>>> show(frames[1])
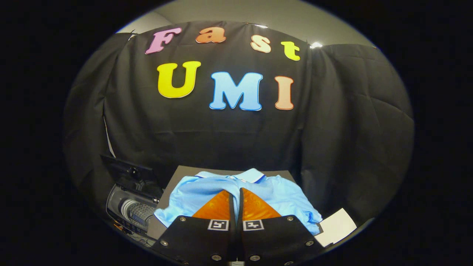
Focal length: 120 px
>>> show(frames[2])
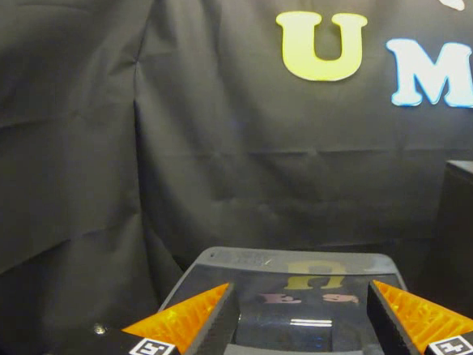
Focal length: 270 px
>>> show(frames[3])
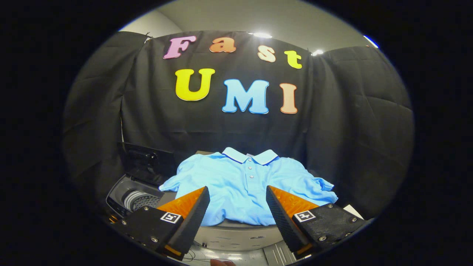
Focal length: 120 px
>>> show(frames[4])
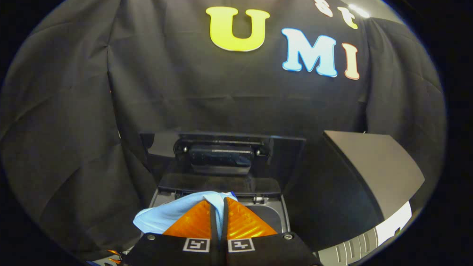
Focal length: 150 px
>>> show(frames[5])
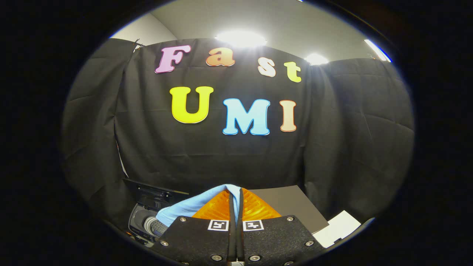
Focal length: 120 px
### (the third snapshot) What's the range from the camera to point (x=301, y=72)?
0.872 m

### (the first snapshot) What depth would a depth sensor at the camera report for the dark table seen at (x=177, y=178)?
0.296 m

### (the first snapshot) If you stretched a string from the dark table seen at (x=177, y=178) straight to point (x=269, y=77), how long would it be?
0.874 m

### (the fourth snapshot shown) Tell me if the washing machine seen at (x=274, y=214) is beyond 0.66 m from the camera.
No

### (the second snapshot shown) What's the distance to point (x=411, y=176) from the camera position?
0.779 m

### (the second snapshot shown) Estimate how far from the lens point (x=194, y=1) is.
0.752 m

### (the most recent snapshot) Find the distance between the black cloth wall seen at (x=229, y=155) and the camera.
0.926 m

